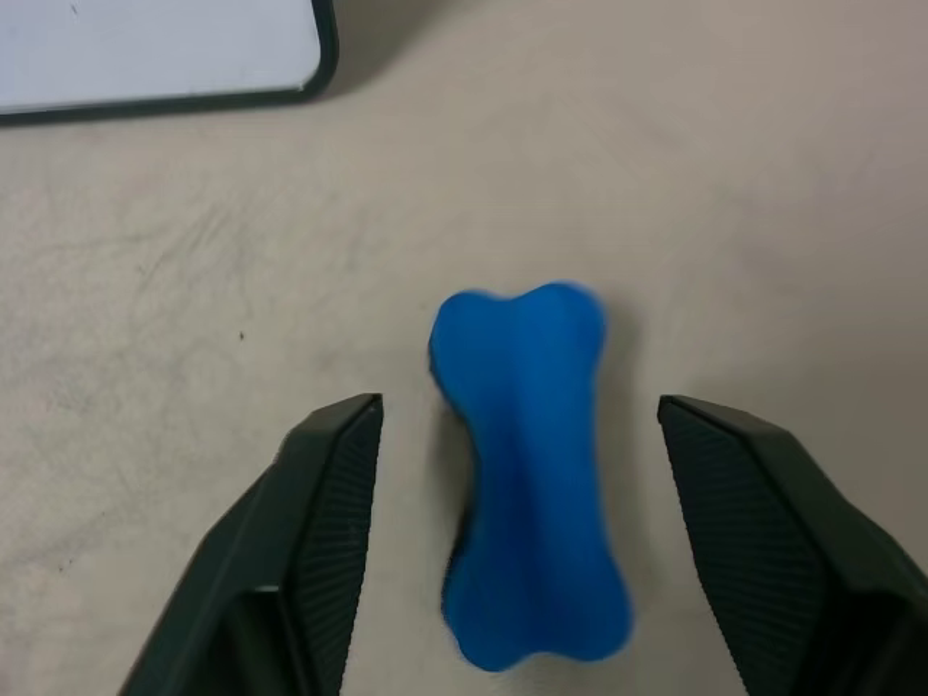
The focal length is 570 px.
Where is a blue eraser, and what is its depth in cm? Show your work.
Position in the image: (532, 583)
Opposite edges: (509, 298), (540, 651)
Size in pixels = √((540 − 509)² + (651 − 298)²) = 354 px
Actual size ≈ 6.4 cm
Distance from the camera = focal length × actual size / size in pixels = 570 × 6.4 / 354 = 10.3 cm
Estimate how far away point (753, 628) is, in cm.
7.1
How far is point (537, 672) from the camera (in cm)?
10.0
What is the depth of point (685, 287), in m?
0.132
